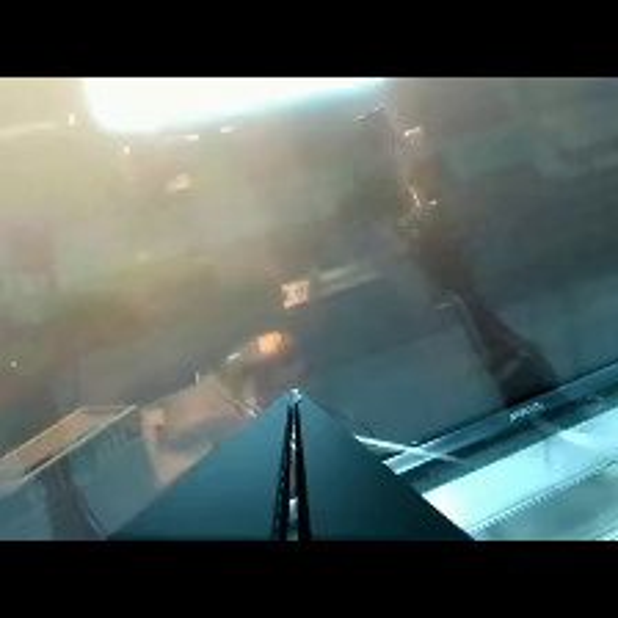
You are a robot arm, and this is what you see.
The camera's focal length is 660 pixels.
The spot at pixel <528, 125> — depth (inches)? That's 16.9 inches.
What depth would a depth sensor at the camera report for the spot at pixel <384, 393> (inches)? Roughly 16.6 inches from the viewpoint.
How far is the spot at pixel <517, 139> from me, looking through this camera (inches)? Looks like 16.8 inches.
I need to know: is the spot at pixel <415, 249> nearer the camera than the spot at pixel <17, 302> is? No
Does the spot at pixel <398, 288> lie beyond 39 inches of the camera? No
